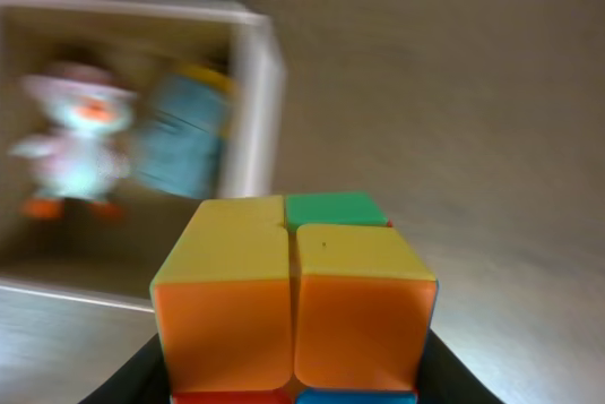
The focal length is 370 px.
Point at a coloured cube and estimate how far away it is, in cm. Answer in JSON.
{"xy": [368, 290], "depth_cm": 6.5}
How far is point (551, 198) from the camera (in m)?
0.295
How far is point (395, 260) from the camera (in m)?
0.070
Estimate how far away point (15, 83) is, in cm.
26.7
